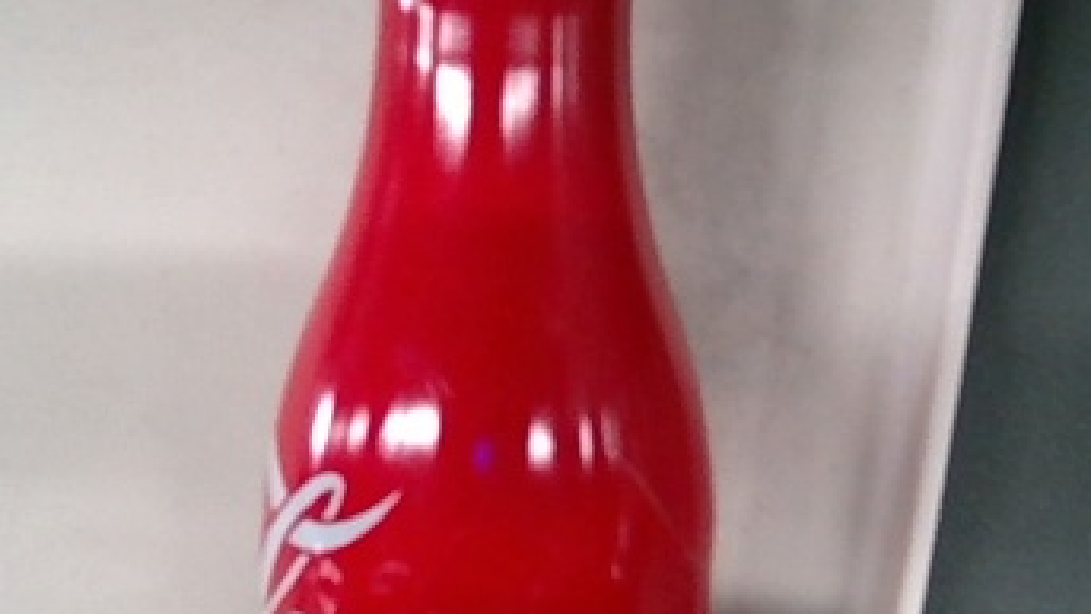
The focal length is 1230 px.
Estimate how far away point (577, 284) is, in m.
0.12
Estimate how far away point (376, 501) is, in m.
0.12
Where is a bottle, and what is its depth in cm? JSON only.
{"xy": [488, 488], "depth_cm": 11.6}
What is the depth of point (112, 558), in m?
0.19
